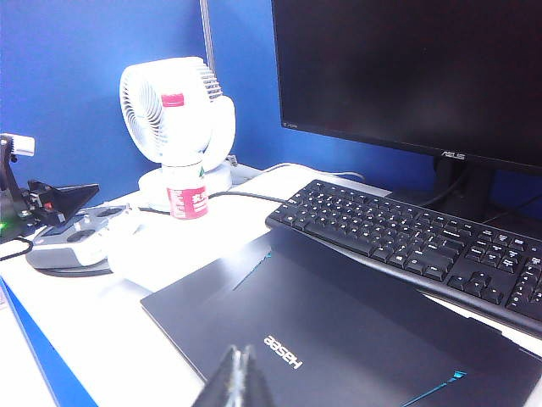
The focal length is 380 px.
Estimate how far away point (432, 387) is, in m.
0.34
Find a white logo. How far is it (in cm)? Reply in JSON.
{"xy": [269, 341], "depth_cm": 39.2}
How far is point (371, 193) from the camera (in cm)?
71.9
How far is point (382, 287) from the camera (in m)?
0.45
